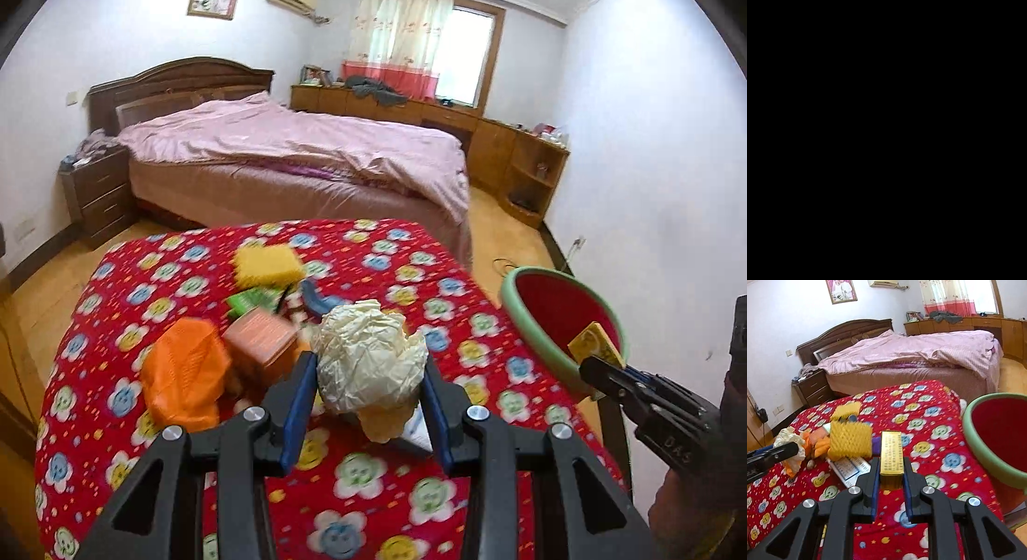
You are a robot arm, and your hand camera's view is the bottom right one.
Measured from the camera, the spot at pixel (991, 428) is 32.7 cm away.
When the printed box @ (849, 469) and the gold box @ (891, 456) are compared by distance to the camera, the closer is the gold box.
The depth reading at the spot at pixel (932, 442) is 25.6 cm.
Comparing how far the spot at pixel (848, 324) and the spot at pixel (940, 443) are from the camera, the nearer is the spot at pixel (940, 443).
